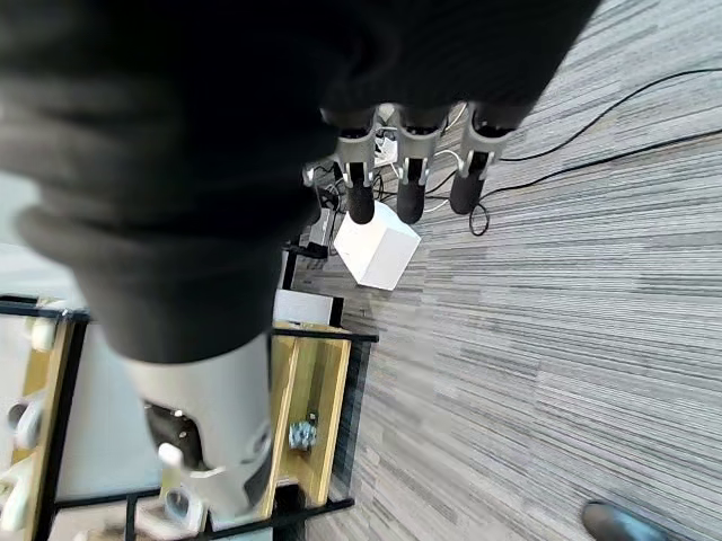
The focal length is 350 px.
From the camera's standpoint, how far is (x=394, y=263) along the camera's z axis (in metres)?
1.008

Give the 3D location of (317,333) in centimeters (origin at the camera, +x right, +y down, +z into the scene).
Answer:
(-8.7, 12.2, 98.7)

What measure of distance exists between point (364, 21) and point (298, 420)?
47.65 inches

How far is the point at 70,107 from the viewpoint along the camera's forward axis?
39 mm

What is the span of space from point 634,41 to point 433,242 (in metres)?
0.538

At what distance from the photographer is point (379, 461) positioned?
100.1cm

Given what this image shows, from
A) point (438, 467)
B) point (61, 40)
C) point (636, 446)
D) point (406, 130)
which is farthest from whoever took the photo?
point (438, 467)

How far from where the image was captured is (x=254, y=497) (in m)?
0.092

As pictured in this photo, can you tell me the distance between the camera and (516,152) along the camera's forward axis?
2.531 ft

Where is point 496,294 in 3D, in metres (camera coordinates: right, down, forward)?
(0.325, 0.010, 0.764)

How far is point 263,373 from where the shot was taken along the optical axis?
0.237 ft

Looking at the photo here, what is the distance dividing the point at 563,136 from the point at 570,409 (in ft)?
1.699

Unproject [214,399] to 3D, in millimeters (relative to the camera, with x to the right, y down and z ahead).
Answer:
(-25, 20, 65)

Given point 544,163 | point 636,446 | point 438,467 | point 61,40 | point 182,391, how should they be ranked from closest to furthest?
point 61,40, point 182,391, point 636,446, point 544,163, point 438,467

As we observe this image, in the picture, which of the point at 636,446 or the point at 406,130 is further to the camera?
the point at 636,446

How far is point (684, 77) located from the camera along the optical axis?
52.9 centimetres

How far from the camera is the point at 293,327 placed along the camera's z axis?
990 millimetres

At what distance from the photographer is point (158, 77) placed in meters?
0.038

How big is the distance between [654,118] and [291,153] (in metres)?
0.758

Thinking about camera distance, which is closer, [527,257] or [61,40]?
[61,40]

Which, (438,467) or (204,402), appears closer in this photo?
(204,402)

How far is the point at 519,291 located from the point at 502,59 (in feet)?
2.419

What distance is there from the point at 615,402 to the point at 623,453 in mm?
75
